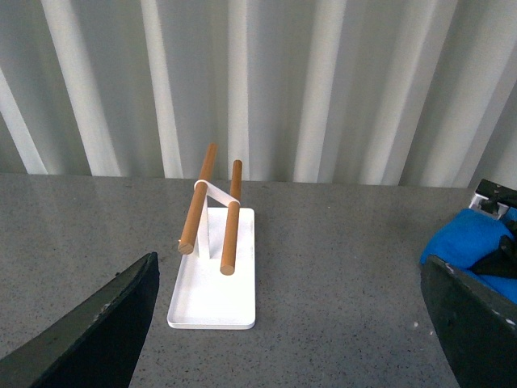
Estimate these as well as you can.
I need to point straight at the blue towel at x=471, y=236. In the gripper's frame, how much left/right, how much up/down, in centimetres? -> 27.3 cm right, then 18.5 cm down
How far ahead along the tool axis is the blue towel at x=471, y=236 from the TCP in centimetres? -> ~26.2 cm
